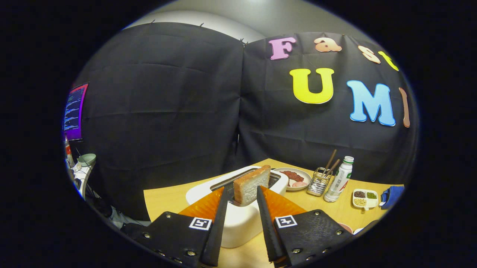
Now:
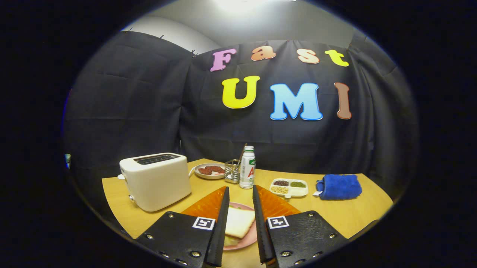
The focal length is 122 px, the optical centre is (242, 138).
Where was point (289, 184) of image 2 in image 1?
[365, 195]
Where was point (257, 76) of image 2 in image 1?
[330, 68]
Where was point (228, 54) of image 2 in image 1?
[288, 43]
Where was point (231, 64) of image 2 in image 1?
[294, 53]
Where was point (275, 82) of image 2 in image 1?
[350, 78]
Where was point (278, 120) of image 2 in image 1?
[358, 122]
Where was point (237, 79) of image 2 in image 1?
[308, 70]
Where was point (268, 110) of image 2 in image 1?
[346, 109]
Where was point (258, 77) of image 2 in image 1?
[332, 70]
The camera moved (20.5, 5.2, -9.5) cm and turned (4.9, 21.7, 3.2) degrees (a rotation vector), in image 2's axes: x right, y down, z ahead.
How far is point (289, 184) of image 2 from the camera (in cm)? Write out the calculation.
Match in image 1: (365, 195)
Lens distortion: too large to triangulate
Depth by eye ≈ 48.4 cm
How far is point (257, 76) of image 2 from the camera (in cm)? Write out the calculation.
Match in image 1: (330, 68)
Lens distortion: too large to triangulate
Depth by eye ≈ 89.2 cm
